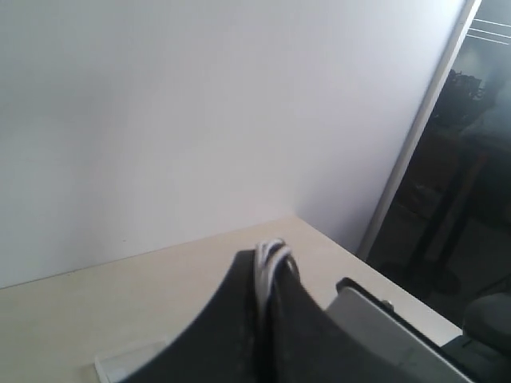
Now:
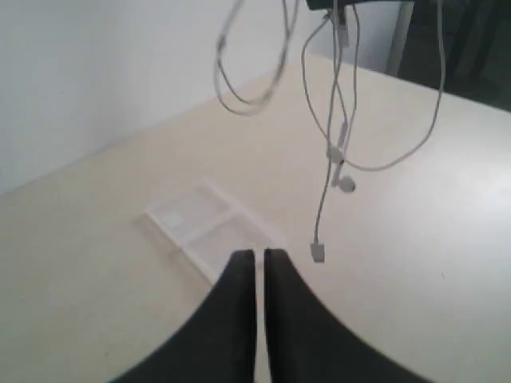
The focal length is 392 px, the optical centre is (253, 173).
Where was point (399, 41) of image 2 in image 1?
[375, 223]
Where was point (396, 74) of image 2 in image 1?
[368, 251]
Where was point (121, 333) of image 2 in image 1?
out of view
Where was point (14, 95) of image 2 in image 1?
[13, 210]
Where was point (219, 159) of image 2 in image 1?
[185, 313]
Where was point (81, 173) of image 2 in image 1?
[43, 295]
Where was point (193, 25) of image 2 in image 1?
[198, 179]
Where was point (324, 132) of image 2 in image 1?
hidden
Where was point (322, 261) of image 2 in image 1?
out of view
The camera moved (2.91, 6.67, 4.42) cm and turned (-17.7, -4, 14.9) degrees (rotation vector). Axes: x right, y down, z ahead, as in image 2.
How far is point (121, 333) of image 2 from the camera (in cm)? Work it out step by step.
Match in image 1: out of view, so can't triangulate
Depth ≈ 43.7 cm
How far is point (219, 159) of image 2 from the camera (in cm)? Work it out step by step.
Match in image 1: (185, 313)
Lens distortion: small
Without the rotation = (185, 313) rotated by (17.7, 4, -14.9) degrees = (237, 195)
Disparity in y = 195 - 159 = 36 px
Pixels from centre = 195 - 173 = 22 px
Depth = (focal length · move down - pixels from centre · move ahead) / disparity = (392 · 6.67 - 22 · 4.42) / 36 = (2614.64 - 97.24) / 36 = 2517.4 / 36 = 69.9 cm
